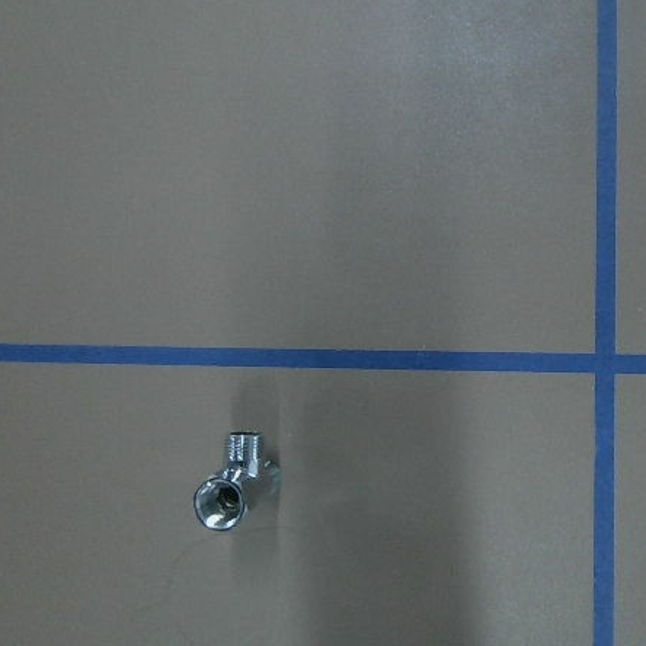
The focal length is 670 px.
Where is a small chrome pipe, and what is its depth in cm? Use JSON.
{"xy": [224, 499], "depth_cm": 31.9}
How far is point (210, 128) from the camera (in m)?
0.373
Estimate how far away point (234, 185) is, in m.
0.370
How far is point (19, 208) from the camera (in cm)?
37.9
